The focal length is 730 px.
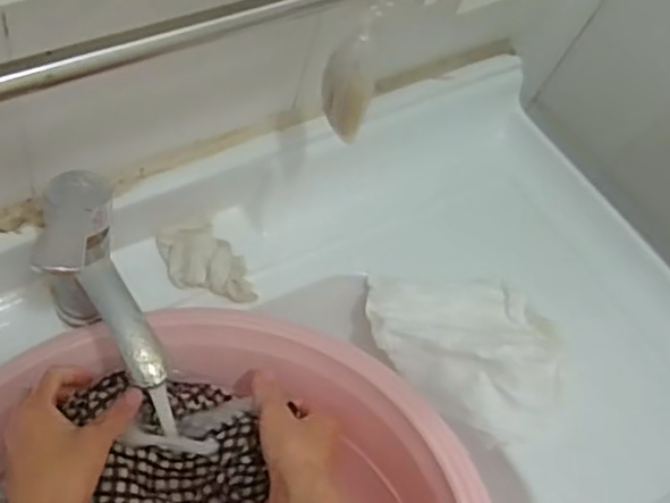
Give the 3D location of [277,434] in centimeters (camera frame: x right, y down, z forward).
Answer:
(-4.4, 12.4, 51.9)

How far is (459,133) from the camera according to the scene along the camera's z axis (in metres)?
0.77

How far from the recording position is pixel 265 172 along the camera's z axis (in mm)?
664

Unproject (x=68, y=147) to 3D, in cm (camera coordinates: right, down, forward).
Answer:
(-20.7, -8.0, 52.9)

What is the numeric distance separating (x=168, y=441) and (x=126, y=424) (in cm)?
3.2

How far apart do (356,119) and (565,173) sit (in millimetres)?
338

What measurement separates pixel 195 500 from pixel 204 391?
8.1 cm

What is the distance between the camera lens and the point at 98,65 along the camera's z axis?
35.9 cm

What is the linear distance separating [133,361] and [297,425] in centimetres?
12.7

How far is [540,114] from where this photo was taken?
0.99 m

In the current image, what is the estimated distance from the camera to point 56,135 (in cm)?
51.0

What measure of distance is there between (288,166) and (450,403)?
0.837 feet

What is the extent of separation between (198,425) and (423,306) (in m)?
0.26

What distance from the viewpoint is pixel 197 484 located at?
54.0 cm

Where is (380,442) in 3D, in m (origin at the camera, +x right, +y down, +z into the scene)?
(0.027, 0.138, 0.568)

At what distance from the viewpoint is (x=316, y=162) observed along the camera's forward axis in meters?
0.70

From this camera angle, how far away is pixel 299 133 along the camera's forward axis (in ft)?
2.21

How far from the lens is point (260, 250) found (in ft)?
2.27
